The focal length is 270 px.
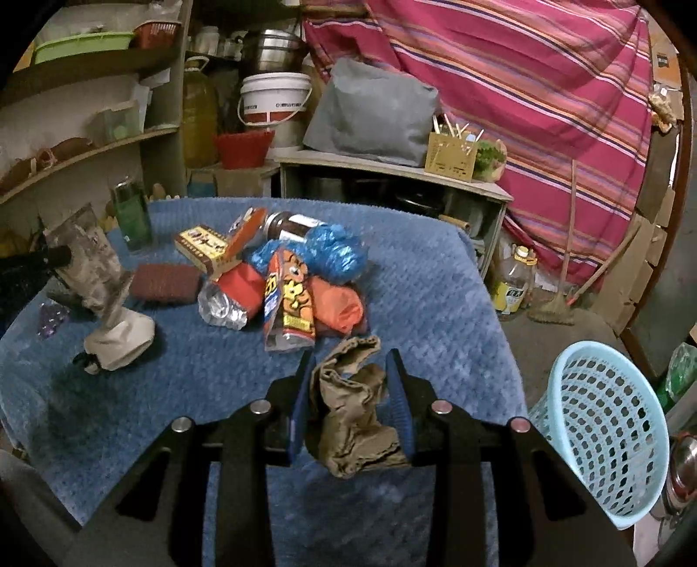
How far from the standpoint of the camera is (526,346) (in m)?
0.94

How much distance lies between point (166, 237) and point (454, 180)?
0.77m

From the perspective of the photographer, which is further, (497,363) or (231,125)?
(231,125)

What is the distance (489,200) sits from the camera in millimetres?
740

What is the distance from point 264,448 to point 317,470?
10.8 cm

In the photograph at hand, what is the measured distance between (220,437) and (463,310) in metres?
0.27

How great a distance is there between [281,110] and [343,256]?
939mm

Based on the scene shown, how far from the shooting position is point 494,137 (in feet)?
3.00

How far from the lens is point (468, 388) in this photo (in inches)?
7.71

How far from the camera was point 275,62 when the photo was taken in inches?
30.28

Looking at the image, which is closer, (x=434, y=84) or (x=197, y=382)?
(x=197, y=382)

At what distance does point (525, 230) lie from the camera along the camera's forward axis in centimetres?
109.9

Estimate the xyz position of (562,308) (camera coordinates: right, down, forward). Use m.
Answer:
(1.104, 0.115, 1.069)

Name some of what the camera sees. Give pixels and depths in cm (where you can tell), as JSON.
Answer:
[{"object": "crumpled brown paper", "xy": [352, 410], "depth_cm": 9.3}, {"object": "light blue basket", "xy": [610, 427]}, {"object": "beige pouch", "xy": [121, 336], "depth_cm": 18.2}]

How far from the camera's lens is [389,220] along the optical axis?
464 millimetres

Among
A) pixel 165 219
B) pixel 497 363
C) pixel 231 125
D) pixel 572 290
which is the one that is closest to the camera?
pixel 497 363

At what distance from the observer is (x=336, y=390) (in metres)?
0.10

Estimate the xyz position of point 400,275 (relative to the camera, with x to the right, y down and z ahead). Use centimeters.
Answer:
(6.3, -1.4, 33.1)
